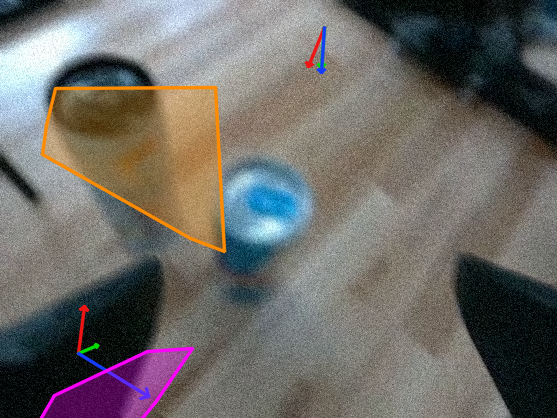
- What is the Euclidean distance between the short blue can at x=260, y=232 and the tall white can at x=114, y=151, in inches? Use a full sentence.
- The 3D distance between the short blue can at x=260, y=232 and the tall white can at x=114, y=151 comes to 3.3 inches.
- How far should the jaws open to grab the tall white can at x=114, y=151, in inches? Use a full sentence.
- The real-world width of the tall white can at x=114, y=151 is close to 2.0 inches.
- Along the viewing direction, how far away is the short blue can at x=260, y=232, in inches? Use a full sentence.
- From the viewpoint of this photo, the short blue can at x=260, y=232 is 7.7 inches away.
